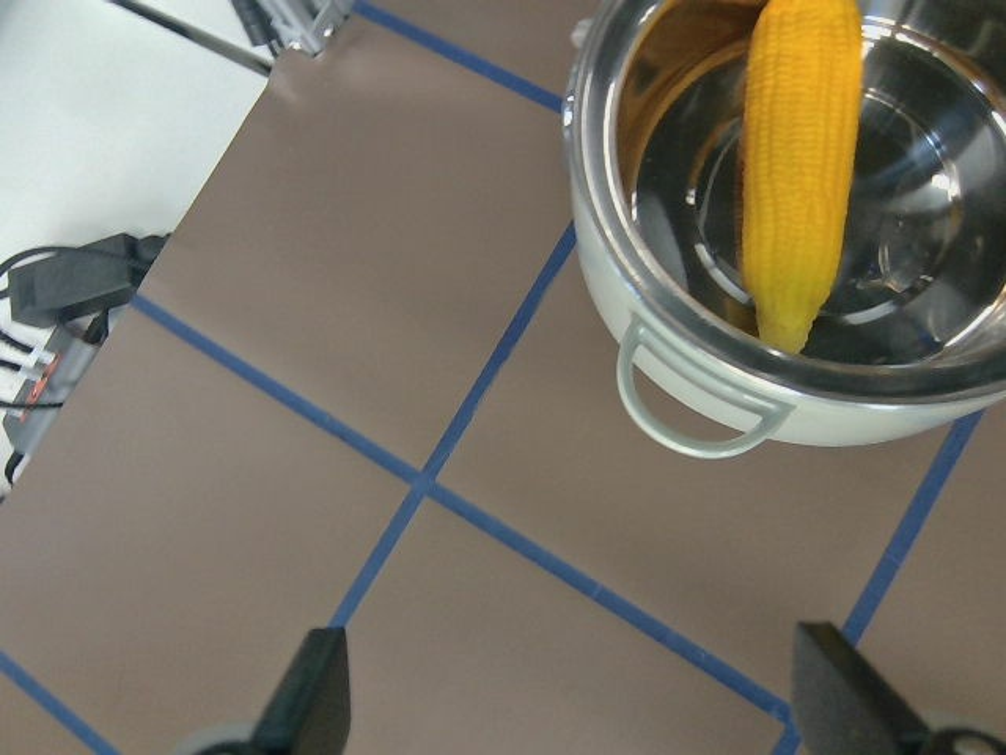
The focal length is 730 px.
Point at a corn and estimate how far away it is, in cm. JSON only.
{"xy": [805, 63], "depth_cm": 33.2}
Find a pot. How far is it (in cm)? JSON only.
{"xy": [676, 142], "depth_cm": 37.9}
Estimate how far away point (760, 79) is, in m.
0.34
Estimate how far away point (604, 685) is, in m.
0.39
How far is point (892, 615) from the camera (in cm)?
37.3
